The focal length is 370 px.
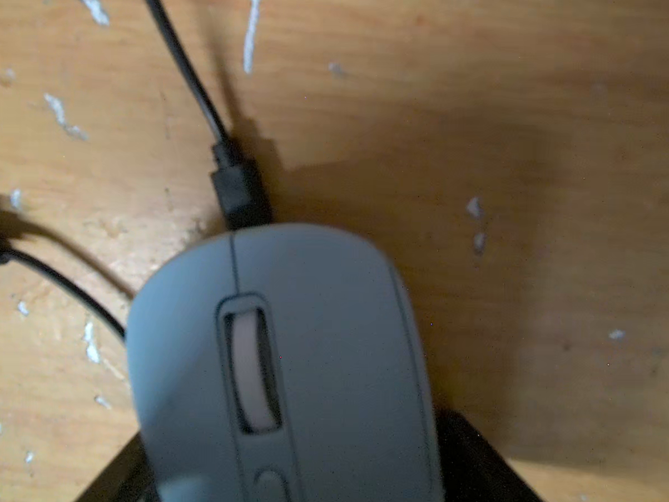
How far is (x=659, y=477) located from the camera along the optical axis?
10.8 cm

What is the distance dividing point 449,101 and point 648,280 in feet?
0.188

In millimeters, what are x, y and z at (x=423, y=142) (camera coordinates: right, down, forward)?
(18, -21, 77)

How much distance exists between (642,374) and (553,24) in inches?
3.02

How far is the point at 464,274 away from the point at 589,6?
0.170 feet

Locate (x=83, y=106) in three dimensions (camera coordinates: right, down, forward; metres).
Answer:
(-0.054, -0.029, 0.073)

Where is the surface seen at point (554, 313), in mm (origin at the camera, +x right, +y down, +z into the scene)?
(49, 13, 91)

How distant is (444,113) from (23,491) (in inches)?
6.27

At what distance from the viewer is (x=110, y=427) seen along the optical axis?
0.341 ft

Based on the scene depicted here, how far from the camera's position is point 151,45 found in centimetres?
7.0

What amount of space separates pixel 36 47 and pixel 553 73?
104 millimetres

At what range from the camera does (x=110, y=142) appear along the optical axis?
0.076 metres

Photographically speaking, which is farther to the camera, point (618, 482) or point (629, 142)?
point (618, 482)

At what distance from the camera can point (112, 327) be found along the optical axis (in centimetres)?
9.0

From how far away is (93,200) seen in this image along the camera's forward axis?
3.18 inches

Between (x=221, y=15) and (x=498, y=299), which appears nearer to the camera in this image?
(x=221, y=15)

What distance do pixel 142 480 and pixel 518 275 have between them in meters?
0.090

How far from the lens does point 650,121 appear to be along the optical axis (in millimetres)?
77

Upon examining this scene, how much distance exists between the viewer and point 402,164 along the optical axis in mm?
79

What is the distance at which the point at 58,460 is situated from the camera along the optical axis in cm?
10.9

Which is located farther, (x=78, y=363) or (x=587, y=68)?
(x=78, y=363)
